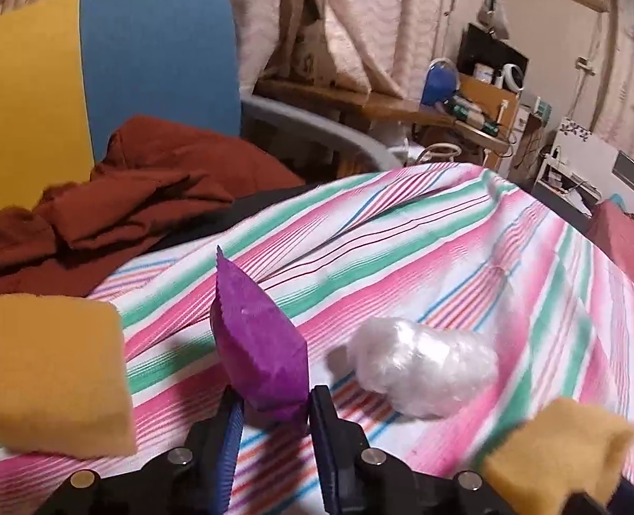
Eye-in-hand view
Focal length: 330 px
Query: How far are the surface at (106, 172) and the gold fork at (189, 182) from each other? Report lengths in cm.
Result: Not in frame.
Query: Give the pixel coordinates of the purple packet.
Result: (259, 342)
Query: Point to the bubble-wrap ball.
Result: (422, 366)
